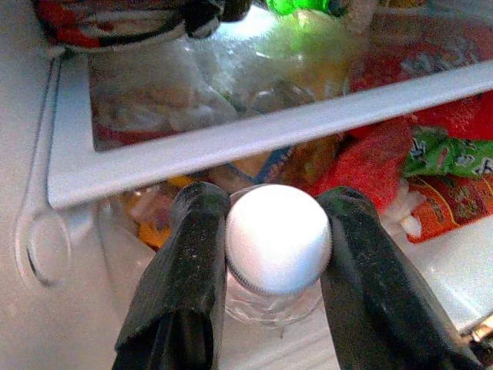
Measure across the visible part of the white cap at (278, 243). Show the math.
Actual span: about 2.9 cm
Opposite edges: (278, 185), (278, 294)
Apparent span = 294 - 185 = 109 px
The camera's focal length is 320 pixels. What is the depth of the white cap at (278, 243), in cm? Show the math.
Depth = focal length * actual span / apparent span = 320 * 2.9 / 109 = 8.5 cm
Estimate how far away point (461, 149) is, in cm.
38.8
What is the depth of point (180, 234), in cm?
7.0
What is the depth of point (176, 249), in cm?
6.6
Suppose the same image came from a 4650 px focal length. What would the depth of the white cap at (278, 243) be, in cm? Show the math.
Depth = focal length * actual span / apparent span = 4650 * 2.9 / 109 = 123.7 cm
